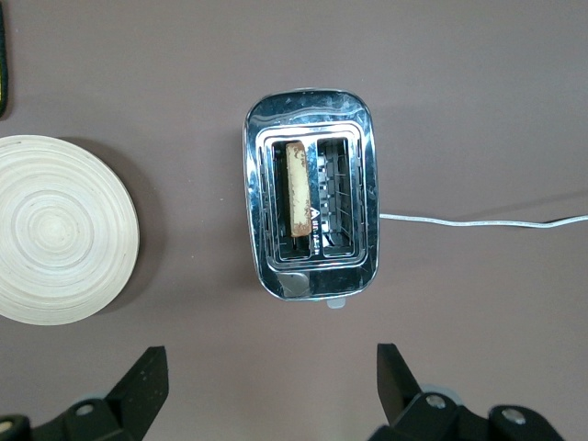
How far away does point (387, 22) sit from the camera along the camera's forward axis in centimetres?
56.2

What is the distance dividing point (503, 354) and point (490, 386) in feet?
0.220

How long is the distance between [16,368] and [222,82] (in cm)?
62.0

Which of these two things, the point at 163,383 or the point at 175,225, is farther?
the point at 175,225

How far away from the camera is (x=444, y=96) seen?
58.1cm

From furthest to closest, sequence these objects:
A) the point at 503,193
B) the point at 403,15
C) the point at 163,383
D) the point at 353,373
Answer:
the point at 353,373, the point at 503,193, the point at 403,15, the point at 163,383

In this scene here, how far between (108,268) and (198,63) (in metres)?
0.362

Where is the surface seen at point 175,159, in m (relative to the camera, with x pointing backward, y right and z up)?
(-0.583, -0.199, 0.103)

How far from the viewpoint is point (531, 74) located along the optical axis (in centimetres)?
57.9

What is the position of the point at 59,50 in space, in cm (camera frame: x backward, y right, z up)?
(-55.4, -37.3, 27.1)

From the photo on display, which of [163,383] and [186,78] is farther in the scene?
[186,78]

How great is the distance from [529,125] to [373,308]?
40.7cm

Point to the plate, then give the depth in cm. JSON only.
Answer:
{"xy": [61, 230], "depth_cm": 58.1}

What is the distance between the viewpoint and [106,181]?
0.552 meters

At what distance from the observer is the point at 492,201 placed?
0.607 metres

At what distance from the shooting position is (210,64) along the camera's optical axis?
0.563 m

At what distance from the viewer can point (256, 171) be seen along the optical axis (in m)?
0.411

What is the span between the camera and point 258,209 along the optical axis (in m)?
0.417

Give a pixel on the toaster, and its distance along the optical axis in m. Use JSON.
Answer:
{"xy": [310, 193], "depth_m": 0.405}
